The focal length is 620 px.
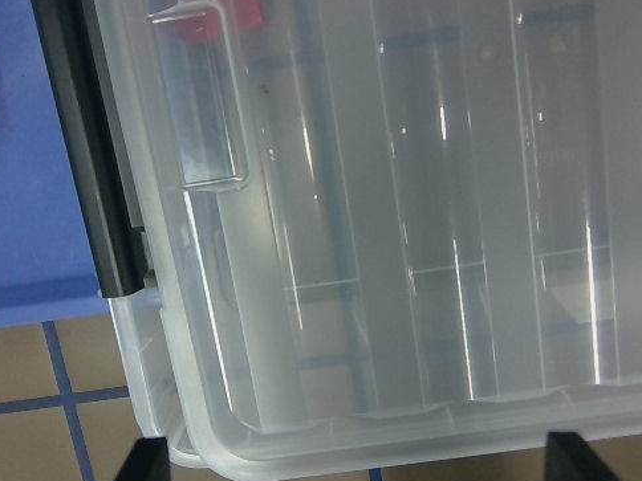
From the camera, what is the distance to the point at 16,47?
430 millimetres

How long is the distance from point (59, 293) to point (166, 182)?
0.721ft

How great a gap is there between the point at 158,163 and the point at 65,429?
0.32 metres

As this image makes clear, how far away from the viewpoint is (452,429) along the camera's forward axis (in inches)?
12.09

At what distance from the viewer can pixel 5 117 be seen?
0.44 m

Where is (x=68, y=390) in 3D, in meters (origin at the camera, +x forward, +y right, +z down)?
(0.497, -0.205, 0.122)

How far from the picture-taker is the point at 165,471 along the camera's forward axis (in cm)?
14.3

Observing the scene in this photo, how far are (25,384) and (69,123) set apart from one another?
0.30 metres

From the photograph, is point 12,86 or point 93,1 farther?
point 12,86

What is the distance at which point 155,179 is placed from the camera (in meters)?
0.29

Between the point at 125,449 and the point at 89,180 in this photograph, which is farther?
the point at 125,449

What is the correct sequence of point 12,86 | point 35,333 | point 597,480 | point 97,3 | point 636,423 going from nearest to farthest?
point 597,480 → point 97,3 → point 636,423 → point 12,86 → point 35,333

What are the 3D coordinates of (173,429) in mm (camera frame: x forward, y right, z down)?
(323, -78, 99)

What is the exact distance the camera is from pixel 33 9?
0.27m

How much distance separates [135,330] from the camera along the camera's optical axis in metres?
0.31

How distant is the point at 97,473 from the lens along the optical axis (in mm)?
516

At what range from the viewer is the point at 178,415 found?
0.33 metres

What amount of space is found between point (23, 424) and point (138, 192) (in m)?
0.32

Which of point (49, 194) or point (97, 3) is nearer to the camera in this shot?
point (97, 3)

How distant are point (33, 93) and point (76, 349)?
0.20m

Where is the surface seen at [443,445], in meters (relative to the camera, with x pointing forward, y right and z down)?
(0.307, 0.060, 0.101)

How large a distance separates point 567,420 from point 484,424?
3.9 cm

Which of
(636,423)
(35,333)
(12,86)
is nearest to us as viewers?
(636,423)
